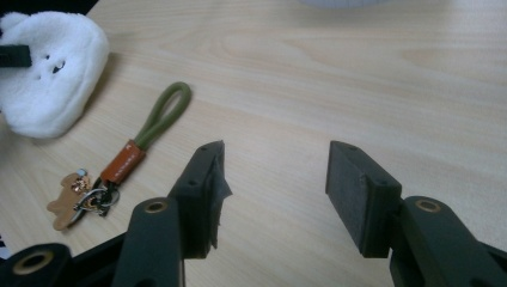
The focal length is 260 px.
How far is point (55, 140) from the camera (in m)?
0.288
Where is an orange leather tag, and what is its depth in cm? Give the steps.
Pixel: (129, 158)
Edges: (104, 183), (137, 147)
Size in the image = √((137 - 104)² + (183 - 147)²) = 49 px
Real size ≈ 3.8 cm
Depth = focal length · real size / size in the image = 260 · 3.8 / 49 = 20.2 cm
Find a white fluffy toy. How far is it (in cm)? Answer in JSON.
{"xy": [47, 90], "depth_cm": 28.6}
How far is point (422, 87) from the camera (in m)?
0.141
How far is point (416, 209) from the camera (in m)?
0.065
